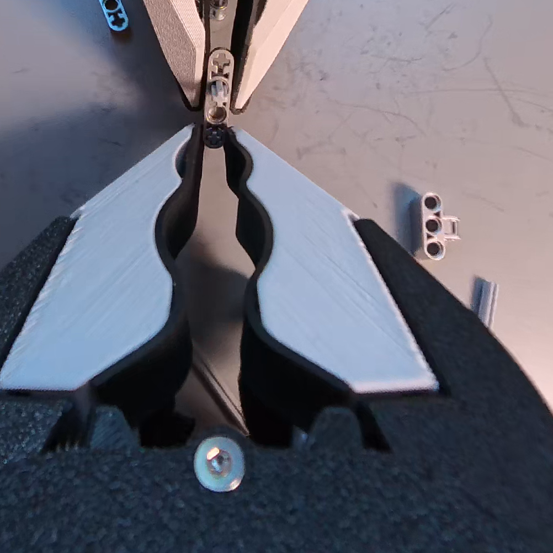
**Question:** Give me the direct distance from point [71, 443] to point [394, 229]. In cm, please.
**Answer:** 13.1 cm.

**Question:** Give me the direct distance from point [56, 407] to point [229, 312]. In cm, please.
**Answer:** 9.2 cm.

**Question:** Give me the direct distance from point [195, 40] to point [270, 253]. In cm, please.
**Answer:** 6.8 cm.

